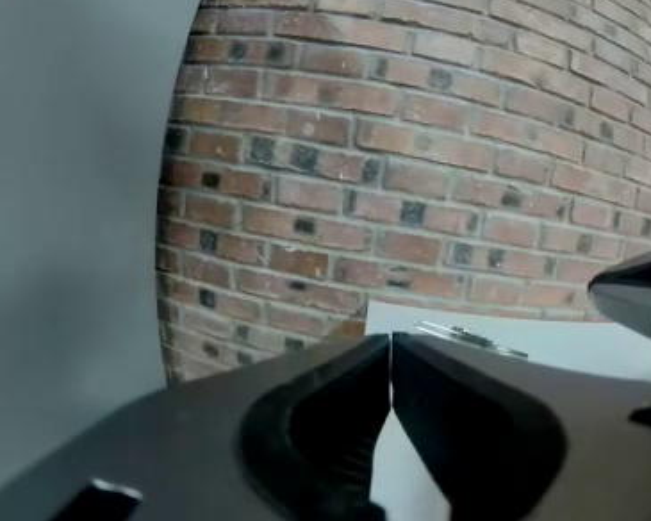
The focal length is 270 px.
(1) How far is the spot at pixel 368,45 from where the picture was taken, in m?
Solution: Around 0.352 meters.
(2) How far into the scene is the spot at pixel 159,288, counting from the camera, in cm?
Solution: 56.9 centimeters or so.
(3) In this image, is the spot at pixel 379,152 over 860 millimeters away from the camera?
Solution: No
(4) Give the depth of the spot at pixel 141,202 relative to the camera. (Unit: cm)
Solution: Approximately 40.2 centimeters.
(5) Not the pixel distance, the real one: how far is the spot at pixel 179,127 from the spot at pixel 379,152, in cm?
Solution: About 38.0 centimeters.
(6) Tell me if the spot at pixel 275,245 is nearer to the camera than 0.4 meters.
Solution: No
